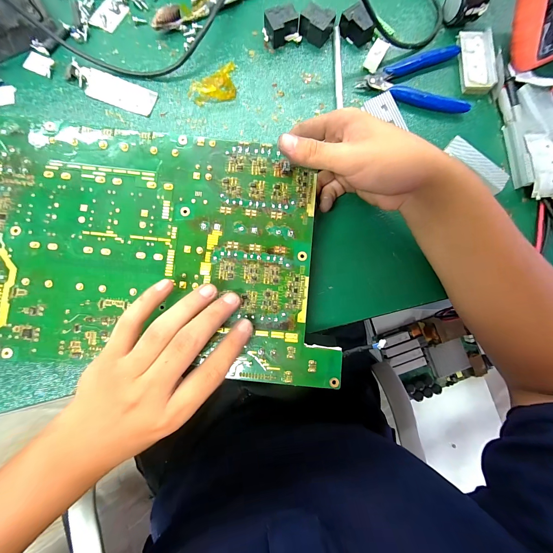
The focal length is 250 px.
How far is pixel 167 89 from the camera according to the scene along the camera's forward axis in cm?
27.2

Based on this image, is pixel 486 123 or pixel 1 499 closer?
pixel 1 499

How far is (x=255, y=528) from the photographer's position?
0.217m

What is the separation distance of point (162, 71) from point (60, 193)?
0.177 metres

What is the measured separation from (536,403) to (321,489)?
203 millimetres

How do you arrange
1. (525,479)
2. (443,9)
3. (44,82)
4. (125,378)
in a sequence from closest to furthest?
(125,378), (525,479), (44,82), (443,9)

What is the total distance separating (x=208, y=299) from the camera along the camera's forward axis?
0.597 feet

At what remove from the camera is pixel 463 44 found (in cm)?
28.5

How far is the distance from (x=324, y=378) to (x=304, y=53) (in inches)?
13.51

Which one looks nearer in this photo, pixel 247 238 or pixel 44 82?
pixel 247 238

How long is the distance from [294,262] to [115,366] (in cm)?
14.5

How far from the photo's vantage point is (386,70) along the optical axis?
0.283 m

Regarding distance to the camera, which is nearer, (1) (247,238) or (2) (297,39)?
(1) (247,238)

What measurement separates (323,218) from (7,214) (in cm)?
27.2

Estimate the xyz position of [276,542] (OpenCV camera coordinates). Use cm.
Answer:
(0.0, 20.2, 19.3)

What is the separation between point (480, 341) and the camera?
0.247m

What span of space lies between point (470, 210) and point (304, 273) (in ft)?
0.442

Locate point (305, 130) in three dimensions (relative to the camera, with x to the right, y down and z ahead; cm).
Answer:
(2.5, -12.9, 22.5)

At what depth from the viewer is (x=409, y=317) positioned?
810mm

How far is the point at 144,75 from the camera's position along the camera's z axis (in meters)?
0.273

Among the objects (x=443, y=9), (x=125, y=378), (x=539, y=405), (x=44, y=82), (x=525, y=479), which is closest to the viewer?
(x=125, y=378)

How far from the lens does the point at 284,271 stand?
0.206 meters

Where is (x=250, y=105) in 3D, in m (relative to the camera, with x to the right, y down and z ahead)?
(-0.028, -0.185, 0.273)
